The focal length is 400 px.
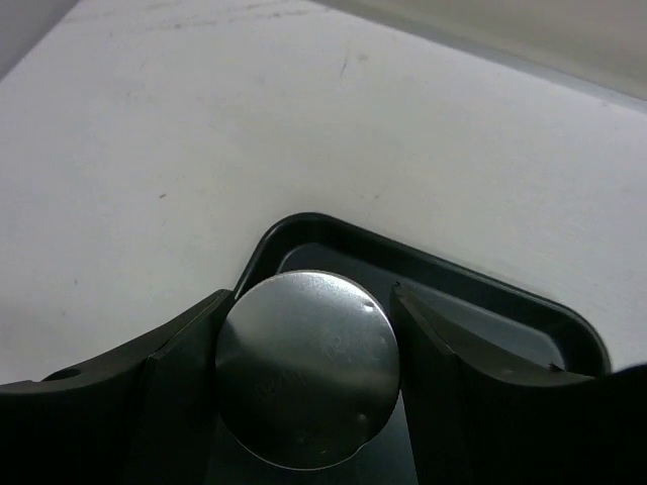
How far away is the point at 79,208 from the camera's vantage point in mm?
322

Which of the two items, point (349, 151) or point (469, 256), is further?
point (349, 151)

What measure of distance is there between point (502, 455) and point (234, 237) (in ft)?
0.88

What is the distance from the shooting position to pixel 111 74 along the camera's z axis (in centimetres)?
37.3

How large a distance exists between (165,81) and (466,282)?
317mm

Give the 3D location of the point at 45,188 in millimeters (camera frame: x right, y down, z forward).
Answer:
(-235, -49, 330)

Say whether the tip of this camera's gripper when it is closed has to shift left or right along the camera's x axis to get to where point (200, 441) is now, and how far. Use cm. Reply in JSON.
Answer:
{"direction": "left", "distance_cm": 2.9}

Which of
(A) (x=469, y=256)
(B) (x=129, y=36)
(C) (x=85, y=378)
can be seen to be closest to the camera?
(C) (x=85, y=378)

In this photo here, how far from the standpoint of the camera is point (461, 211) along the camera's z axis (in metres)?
0.31

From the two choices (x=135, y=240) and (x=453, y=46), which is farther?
(x=453, y=46)

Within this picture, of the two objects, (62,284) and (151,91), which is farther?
(151,91)

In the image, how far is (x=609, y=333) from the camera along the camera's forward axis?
27.1 centimetres

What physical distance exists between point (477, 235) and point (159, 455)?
268 mm

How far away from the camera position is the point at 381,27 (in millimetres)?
379

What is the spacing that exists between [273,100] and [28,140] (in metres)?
0.22

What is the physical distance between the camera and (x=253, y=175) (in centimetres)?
32.6

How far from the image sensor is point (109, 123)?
0.35 meters

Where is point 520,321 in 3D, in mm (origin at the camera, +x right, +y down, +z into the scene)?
(135, 52, 274)

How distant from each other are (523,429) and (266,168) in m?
0.30

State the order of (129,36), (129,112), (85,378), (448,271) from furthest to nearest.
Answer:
1. (129,36)
2. (129,112)
3. (448,271)
4. (85,378)

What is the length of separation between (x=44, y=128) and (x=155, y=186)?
12.8cm

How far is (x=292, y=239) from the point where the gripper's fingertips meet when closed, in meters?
0.15

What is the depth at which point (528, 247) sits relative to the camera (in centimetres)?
29.5

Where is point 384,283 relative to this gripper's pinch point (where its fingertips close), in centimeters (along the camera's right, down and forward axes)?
(4.8, 0.8, 14.0)

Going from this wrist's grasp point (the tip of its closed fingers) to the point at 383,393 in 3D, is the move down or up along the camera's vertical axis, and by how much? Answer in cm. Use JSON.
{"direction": "down", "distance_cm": 2.2}

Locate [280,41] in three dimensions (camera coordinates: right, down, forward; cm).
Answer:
(-4.3, -19.5, 37.8)

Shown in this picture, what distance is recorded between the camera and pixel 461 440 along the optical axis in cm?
7.3
